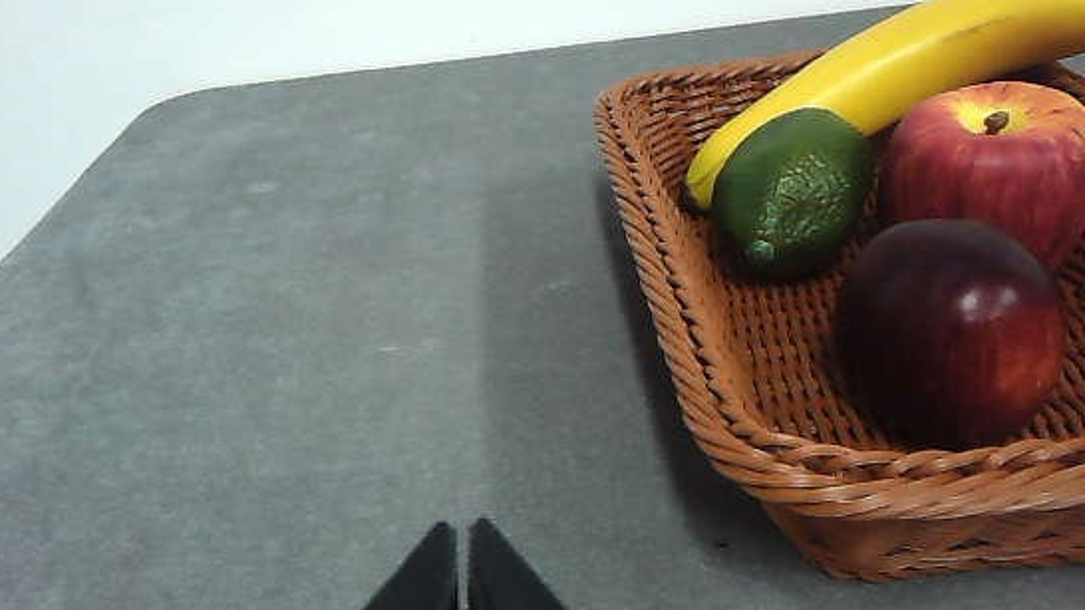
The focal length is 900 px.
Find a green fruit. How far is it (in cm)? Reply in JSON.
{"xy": [791, 189], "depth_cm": 33.5}
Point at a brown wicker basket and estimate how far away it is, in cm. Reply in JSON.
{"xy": [875, 507], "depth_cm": 20.0}
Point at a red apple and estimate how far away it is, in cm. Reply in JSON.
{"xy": [990, 152], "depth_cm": 30.0}
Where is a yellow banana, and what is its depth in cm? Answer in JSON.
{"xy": [1016, 20], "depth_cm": 36.1}
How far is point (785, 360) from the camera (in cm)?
32.2
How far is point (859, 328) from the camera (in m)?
0.28
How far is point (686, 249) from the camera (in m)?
0.37
